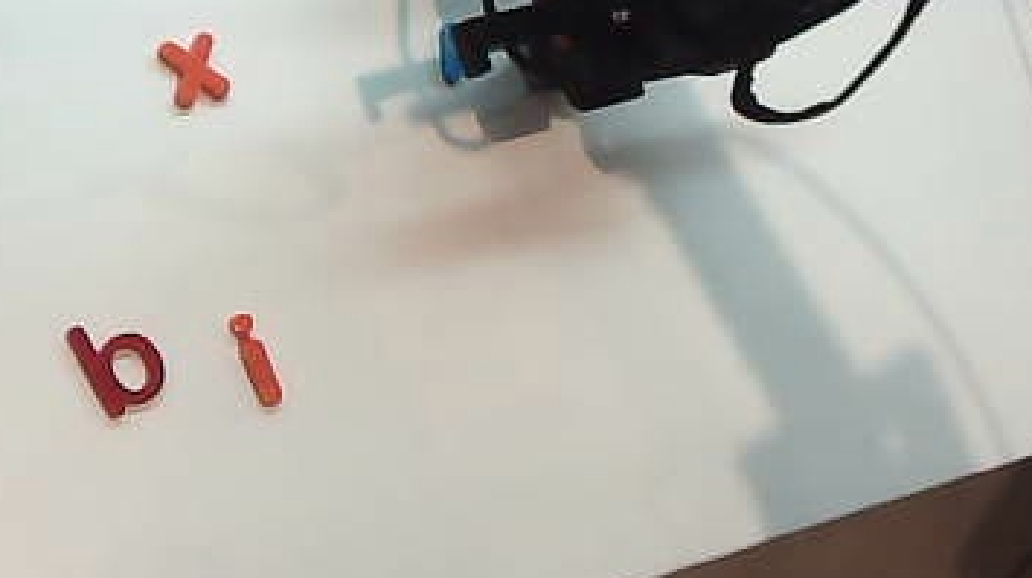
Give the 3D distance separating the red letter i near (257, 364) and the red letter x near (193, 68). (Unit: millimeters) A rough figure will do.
106

